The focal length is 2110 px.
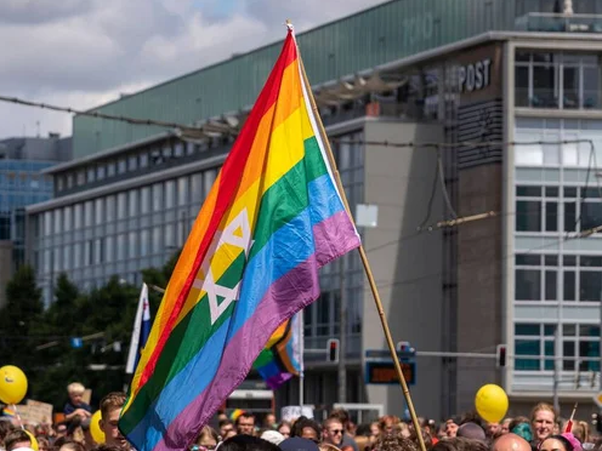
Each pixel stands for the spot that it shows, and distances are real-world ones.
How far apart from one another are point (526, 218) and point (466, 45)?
6.77 meters

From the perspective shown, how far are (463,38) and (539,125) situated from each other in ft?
14.8

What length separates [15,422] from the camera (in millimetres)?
20440

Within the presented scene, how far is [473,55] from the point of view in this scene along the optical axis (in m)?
77.9

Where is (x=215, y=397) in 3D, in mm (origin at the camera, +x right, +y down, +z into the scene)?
(-413, 829, 10187)

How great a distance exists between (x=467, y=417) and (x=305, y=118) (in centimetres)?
712

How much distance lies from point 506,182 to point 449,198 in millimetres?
4243

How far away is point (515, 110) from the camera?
251 feet

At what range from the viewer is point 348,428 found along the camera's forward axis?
78.9 ft

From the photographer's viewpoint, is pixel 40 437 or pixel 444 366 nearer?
pixel 40 437

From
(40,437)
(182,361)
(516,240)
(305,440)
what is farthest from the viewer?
(516,240)

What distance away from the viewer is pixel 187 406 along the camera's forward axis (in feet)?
33.7

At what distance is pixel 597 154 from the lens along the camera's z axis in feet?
253

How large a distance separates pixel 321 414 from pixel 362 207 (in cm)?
1547

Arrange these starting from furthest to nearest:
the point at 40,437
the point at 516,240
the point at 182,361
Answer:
the point at 516,240 > the point at 40,437 > the point at 182,361

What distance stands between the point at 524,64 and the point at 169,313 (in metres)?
66.8

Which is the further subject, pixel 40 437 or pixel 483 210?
pixel 483 210

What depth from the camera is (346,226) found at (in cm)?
1115

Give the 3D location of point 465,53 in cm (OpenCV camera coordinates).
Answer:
(610, -636, 7825)

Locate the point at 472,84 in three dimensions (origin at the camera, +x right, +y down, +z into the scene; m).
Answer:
(6.33, -5.21, 77.81)

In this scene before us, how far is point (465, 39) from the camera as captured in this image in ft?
256

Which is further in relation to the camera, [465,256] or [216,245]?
[465,256]

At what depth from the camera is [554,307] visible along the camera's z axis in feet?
249
